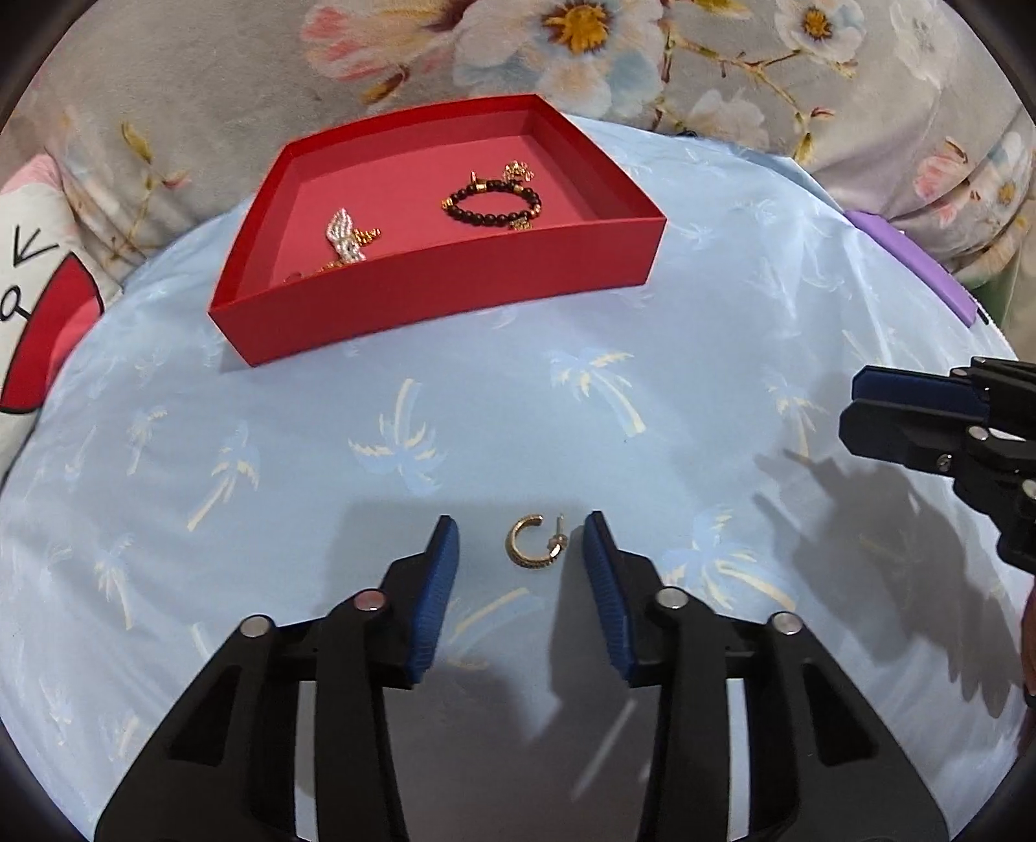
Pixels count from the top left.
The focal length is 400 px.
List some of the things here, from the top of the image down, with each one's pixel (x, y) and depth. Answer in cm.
dark beaded bracelet: [516, 173]; 28.1 cm
red box: [596, 229]; 17.6 cm
gold hoop earring: [558, 543]; 12.5 cm

